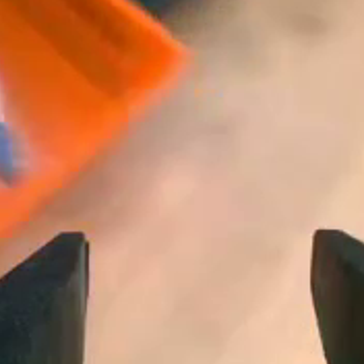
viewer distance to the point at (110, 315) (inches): 10
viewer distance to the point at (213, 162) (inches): 11
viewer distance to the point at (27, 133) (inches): 11
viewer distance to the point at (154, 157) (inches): 11
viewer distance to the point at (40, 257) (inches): 4
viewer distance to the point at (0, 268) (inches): 10
